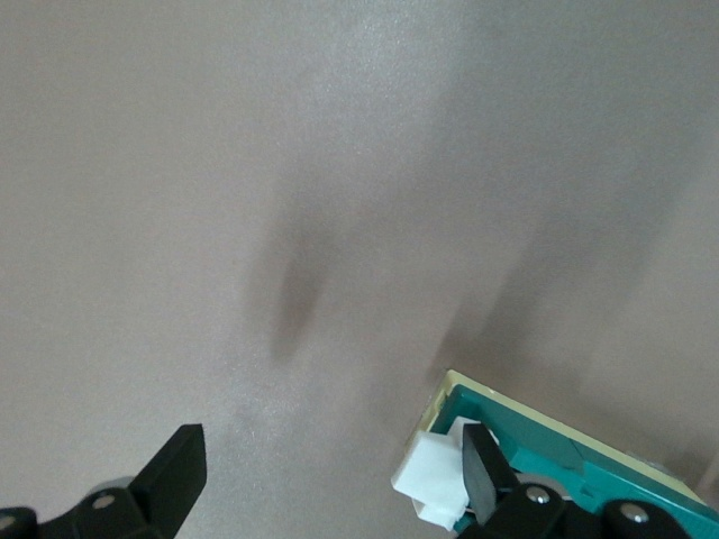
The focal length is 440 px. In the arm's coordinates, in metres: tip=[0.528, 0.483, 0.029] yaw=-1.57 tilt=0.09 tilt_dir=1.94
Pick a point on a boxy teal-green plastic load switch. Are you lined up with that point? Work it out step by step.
Boxy teal-green plastic load switch: pixel (598, 474)
Where the gripper would land: (343, 394)
Offset right in the image ≈ 0.099 m
Offset up in the image ≈ -0.017 m
Image right, in the arm's axes = (cos(yaw), sin(yaw)) = (cos(-1.57), sin(-1.57)) = (0.001, -1.000)
Image up, in the arm's axes = (-sin(yaw), cos(yaw)) = (1.000, 0.001)
Move = offset right · image right + offset up · image up = 0.099 · (0.001, -1.000) + (-0.017) · (1.000, 0.001) = (-0.017, -0.099) m
New position = tip + move = (0.528, 0.483) + (-0.017, -0.099) = (0.511, 0.384) m
Distance to move = √((-0.017)² + (-0.099)²) = 0.100 m
Lined up (within 0.02 m)? 0.100 ≥ 0.02, so no
